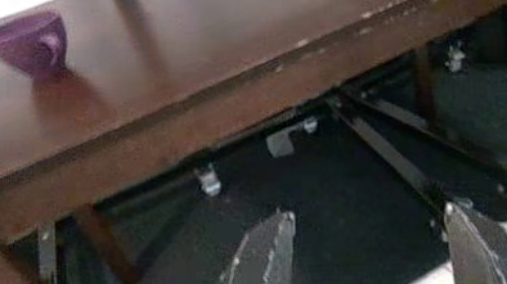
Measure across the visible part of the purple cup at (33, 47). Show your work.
True size ≈ 7.5 cm
Edge pixels: (0, 59), (66, 37)
Size in pixels = sqrt((66 - 0)^2 + (59 - 37)^2) = 70 px
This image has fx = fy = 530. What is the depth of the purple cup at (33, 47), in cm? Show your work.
Depth = focal length * true size / size in pixels = 530 * 7.5 / 70 = 56.8 cm
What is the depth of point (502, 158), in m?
1.098
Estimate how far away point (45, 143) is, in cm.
47.8
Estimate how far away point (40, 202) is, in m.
0.489
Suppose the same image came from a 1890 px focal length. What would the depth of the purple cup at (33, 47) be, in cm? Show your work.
Depth = focal length * true size / size in pixels = 1890 * 7.5 / 70 = 202.5 cm
